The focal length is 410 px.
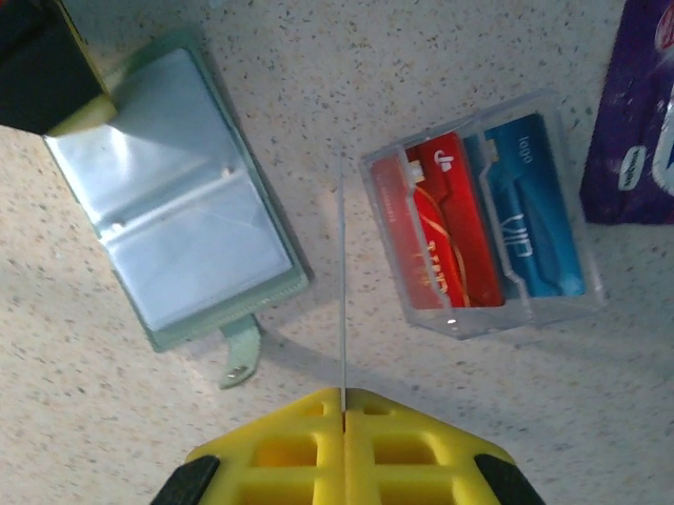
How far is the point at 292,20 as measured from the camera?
0.228 metres

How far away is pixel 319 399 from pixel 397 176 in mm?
155

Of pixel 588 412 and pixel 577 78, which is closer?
pixel 577 78

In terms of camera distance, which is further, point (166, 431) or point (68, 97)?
point (166, 431)

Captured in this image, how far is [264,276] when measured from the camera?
24.5 cm

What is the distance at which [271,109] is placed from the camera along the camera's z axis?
0.235 metres

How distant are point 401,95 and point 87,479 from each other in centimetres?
31.2

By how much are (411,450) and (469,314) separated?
0.510 ft

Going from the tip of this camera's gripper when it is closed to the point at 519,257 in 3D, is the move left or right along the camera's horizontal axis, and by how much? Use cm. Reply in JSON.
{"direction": "right", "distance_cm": 8.7}

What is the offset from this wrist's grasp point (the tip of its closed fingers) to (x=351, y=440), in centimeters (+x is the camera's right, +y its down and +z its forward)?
(0.1, -0.5, -2.6)

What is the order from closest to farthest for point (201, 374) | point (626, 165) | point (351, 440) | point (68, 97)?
point (351, 440)
point (68, 97)
point (626, 165)
point (201, 374)

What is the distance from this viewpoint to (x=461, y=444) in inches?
2.57

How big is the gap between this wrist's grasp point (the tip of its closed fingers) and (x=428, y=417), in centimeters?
2.4

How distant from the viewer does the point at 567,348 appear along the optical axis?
0.827 feet

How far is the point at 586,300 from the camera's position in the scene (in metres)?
0.187

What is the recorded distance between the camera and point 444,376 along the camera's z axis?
0.255 metres

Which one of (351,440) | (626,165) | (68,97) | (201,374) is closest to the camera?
(351,440)

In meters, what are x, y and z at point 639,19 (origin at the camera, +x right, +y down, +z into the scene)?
(0.162, -0.128, 0.220)

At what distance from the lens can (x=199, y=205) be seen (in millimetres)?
235

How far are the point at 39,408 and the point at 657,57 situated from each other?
1.357 ft

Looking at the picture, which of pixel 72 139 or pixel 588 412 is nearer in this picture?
pixel 72 139

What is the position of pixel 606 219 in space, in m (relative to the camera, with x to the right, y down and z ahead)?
(0.150, -0.021, 0.229)

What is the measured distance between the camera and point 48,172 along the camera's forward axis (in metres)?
0.240

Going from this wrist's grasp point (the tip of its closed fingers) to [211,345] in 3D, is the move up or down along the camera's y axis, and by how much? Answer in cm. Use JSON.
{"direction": "down", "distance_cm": 2.0}

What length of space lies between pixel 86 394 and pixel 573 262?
0.946 ft

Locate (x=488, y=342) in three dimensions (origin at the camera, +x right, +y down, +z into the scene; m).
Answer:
(0.092, 0.053, 0.252)

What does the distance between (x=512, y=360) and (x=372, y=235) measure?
117 mm
